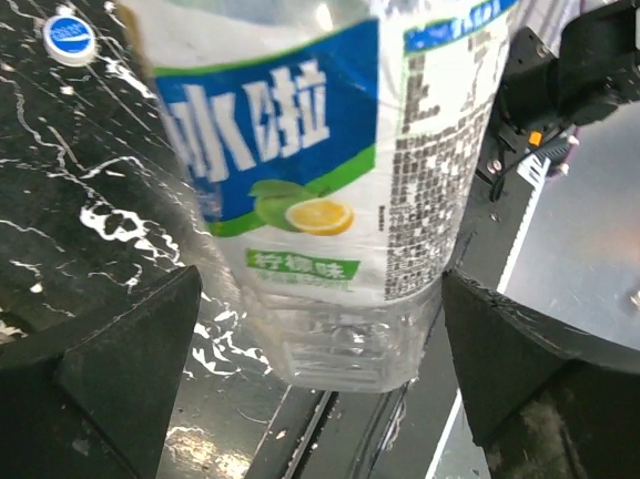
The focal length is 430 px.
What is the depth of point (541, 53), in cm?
50.2
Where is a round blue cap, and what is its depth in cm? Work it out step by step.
Pixel: (69, 40)
Edges: (69, 14), (69, 65)
Span in the image = 65 - 14 = 51 px
Real span: about 3.3 cm
Depth = focal length * real span / span in the image = 430 * 3.3 / 51 = 27.8 cm
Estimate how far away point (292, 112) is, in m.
0.060
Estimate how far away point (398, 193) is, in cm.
7.5
